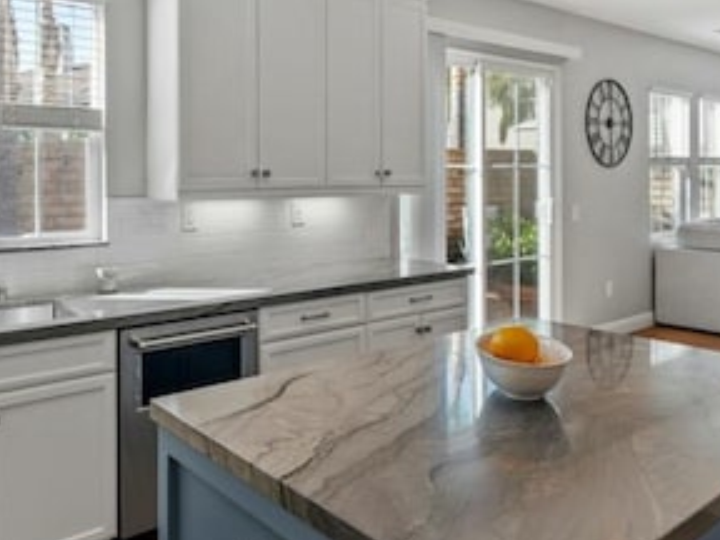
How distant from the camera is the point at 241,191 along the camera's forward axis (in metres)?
3.29

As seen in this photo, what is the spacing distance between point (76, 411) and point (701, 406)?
76.7 inches

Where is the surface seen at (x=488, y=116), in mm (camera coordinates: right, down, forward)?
(870, -1063, 5088)

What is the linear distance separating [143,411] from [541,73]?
13.0 feet

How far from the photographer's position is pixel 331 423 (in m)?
1.58

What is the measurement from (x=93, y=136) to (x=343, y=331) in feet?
4.58

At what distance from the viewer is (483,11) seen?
16.1ft

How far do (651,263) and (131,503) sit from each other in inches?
207

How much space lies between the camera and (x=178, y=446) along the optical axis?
1.61 m

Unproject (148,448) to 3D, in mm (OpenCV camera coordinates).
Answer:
(-789, 648, 2845)

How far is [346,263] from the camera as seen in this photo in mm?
4171

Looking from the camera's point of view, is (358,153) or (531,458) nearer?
(531,458)

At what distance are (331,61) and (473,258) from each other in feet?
6.54

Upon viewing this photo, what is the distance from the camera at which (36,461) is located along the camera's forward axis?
8.39 feet

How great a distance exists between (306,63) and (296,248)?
986 millimetres

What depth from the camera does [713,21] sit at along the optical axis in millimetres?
6062

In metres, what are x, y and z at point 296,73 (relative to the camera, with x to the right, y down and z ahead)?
(-0.30, -0.93, 3.42)

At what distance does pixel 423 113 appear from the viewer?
4.05 m

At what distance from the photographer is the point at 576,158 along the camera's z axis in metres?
5.82

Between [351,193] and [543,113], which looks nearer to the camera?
[351,193]

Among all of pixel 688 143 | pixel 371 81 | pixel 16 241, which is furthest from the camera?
pixel 688 143

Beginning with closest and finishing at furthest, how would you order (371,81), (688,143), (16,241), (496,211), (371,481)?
(371,481)
(16,241)
(371,81)
(496,211)
(688,143)

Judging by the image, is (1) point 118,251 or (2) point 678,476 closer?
(2) point 678,476
